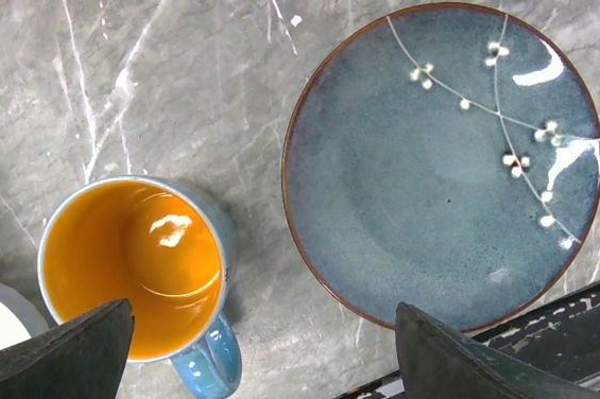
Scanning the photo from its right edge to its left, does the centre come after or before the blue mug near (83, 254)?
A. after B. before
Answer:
B
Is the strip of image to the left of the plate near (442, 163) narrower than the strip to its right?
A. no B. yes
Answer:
A
